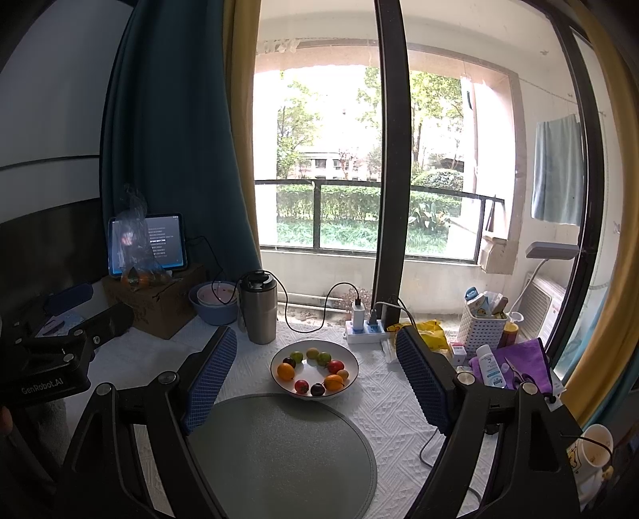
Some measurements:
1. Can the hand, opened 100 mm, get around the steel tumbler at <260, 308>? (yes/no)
Yes.
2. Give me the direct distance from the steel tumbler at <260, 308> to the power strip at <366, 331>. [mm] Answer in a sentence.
I get 261 mm.
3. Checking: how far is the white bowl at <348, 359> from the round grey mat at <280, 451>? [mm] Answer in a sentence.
That's roughly 248 mm.
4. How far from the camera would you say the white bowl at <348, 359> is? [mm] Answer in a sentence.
The white bowl at <348, 359> sits about 490 mm away.
